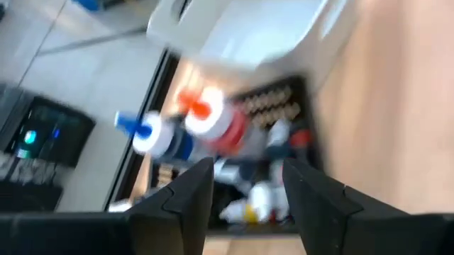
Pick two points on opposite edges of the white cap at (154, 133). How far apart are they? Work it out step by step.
True size: about 2.7 cm
Edges: (145, 153), (162, 119)
Size in pixels = sqrt((162 - 145)^2 + (153 - 119)^2) = 38 px
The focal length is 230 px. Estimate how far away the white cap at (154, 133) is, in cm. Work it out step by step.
Distance = focal length * true size / size in pixels = 230 * 2.7 / 38 = 16.3 cm
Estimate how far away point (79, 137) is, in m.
1.971
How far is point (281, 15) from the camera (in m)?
0.272
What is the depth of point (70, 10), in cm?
353.0
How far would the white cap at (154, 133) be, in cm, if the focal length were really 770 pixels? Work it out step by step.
Distance = focal length * true size / size in pixels = 770 * 2.7 / 38 = 54.7 cm
